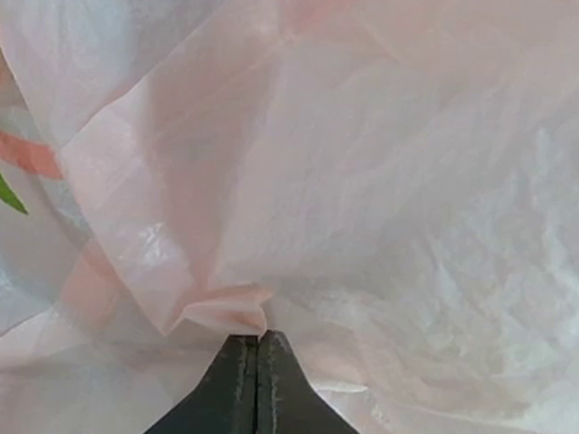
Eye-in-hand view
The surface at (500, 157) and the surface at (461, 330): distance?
roughly 1.5 inches

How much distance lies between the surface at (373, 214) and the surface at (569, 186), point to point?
roughly 1.7 inches

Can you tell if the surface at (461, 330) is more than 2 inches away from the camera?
yep

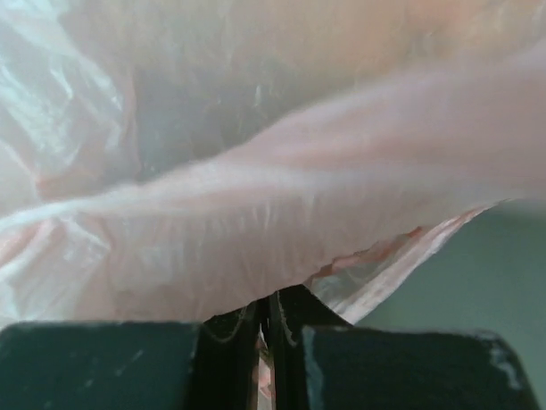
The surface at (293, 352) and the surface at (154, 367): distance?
roughly 0.7 inches

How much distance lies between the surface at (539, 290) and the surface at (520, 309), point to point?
roughly 0.5 inches

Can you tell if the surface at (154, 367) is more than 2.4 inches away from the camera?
nope

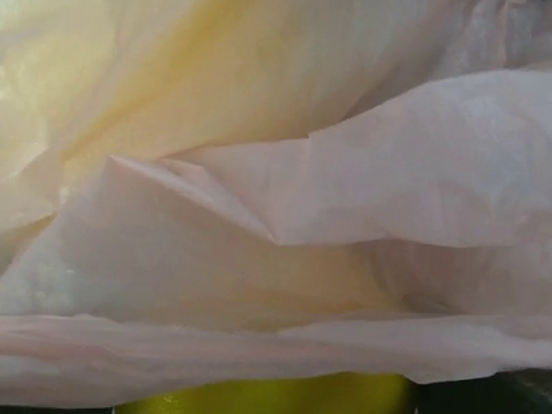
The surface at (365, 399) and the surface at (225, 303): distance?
roughly 1.5 inches

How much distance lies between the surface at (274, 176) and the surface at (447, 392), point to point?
roughly 2.3 inches

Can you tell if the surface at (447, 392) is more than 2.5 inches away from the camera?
yep

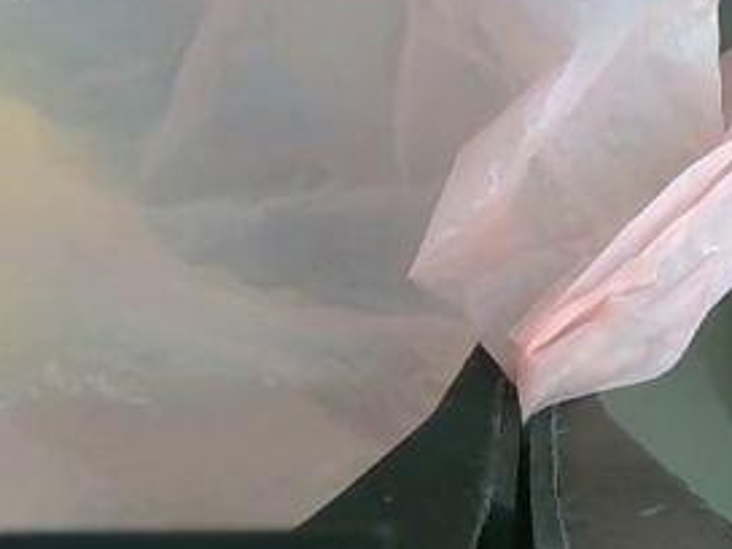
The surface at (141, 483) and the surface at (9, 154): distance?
roughly 3.6 inches

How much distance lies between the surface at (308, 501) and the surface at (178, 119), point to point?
roughly 4.3 inches

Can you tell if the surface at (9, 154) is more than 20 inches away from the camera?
nope

